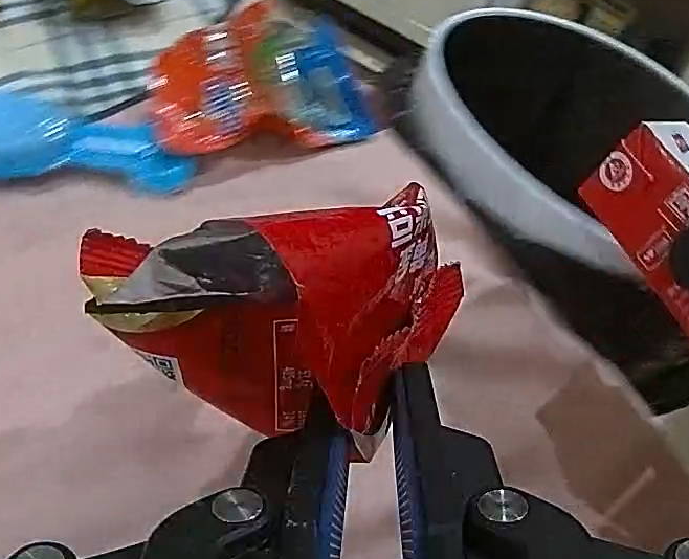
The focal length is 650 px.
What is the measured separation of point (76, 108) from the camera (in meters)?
0.245

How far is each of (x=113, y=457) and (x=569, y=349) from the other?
163mm

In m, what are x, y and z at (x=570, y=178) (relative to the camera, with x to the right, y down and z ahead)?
(0.152, -0.067, 0.414)

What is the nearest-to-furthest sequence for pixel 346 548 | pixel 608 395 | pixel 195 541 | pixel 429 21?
pixel 195 541
pixel 346 548
pixel 608 395
pixel 429 21

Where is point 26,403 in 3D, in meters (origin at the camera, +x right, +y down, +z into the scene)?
(-0.092, 0.037, 0.169)

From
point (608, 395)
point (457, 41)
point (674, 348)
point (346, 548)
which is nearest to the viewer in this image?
point (346, 548)

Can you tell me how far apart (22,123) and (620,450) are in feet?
0.822

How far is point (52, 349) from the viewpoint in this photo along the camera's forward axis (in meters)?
0.183

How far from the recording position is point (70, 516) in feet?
0.505

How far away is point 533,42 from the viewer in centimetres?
36.0

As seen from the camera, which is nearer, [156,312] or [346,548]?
[156,312]

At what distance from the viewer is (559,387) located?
22.0 centimetres

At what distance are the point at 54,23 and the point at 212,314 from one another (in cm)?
25.9

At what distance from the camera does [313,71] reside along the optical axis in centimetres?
26.5

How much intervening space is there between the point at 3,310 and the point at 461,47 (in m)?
0.259

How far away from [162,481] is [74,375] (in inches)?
1.65

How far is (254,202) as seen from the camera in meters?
0.236

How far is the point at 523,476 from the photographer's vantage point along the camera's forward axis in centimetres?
19.5

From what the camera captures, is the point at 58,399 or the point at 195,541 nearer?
the point at 195,541

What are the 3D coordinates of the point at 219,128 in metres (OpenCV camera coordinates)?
(-0.049, -0.058, 0.243)

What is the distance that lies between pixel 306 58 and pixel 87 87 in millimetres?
97

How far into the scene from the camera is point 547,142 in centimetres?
40.9

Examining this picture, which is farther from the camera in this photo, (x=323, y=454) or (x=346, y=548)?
(x=346, y=548)
